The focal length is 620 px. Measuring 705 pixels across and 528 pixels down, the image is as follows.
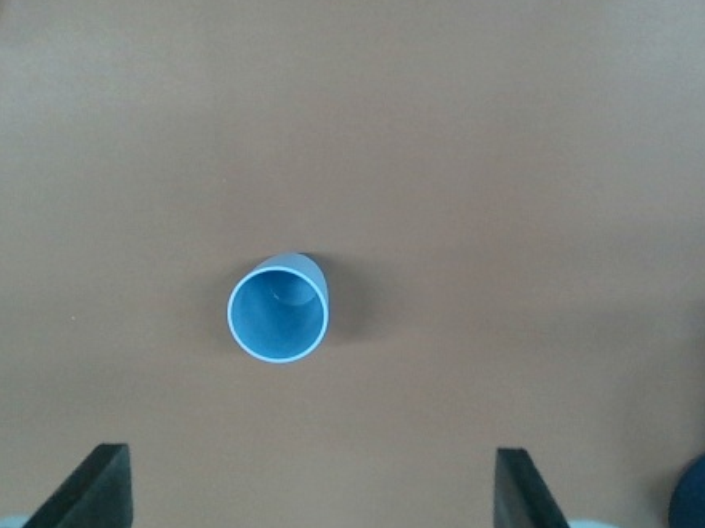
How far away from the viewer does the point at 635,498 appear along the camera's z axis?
633mm

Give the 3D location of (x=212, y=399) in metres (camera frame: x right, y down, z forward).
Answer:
(-0.139, 0.134, 0.623)

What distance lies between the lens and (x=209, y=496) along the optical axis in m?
0.65

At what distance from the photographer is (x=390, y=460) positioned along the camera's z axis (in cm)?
63.2

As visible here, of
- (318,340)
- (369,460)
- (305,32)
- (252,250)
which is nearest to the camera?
(318,340)

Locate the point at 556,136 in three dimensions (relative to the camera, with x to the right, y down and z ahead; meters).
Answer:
(0.184, -0.115, 0.552)

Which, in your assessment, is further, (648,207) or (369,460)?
(369,460)

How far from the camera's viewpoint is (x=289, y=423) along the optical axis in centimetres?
62.6

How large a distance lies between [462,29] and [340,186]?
17.6 cm

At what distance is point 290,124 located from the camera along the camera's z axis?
1.829 feet

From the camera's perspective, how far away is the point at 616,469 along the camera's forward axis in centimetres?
62.7

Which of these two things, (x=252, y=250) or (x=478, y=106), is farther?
(x=252, y=250)

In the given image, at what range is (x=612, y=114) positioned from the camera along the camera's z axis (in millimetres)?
546

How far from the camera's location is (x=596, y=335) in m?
0.59

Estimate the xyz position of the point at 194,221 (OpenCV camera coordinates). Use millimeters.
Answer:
(-148, -40, 582)

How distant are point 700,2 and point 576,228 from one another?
222 millimetres

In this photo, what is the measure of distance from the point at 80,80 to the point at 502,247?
1.360 ft

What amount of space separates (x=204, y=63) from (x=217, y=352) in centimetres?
27.4

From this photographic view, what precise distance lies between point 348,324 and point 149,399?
0.703ft

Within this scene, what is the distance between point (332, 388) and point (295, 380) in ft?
0.12

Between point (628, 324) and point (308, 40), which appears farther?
point (628, 324)

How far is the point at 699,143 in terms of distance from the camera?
1.803ft

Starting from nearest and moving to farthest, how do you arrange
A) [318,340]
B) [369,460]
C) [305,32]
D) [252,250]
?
[318,340] → [305,32] → [252,250] → [369,460]
